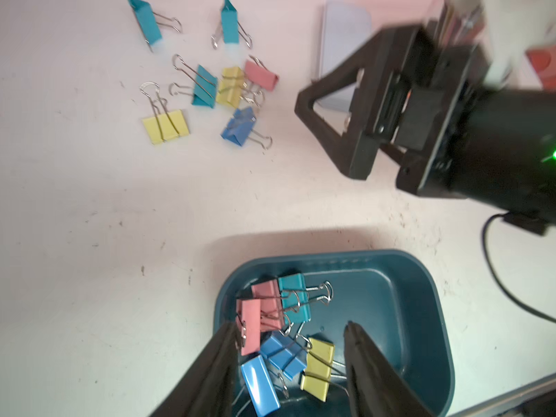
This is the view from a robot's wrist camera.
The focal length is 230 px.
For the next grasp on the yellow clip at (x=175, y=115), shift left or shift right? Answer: Left, no doubt.
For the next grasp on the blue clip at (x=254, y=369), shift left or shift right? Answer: Left, no doubt.
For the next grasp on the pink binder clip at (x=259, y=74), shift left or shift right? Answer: Left, no doubt.
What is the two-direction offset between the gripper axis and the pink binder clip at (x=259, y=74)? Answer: It's 4.7 cm left and 9.4 cm up.
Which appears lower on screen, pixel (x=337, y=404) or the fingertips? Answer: In the photo, pixel (x=337, y=404) appears lower than the fingertips.
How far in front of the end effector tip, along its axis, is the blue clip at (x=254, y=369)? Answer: The blue clip at (x=254, y=369): 8.1 cm.
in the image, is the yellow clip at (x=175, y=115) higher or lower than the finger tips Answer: The yellow clip at (x=175, y=115) is higher in the image.
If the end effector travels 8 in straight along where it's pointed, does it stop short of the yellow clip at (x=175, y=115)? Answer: Yes
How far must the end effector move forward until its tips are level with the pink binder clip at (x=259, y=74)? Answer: 35.3 cm forward.
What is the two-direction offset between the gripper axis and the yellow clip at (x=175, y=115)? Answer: Move the gripper 15.5 cm left and 4.6 cm up.
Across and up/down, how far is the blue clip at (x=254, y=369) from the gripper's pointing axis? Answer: The sideways and vertical offset from the gripper's axis to the blue clip at (x=254, y=369) is 3.5 cm left and 16.4 cm down.
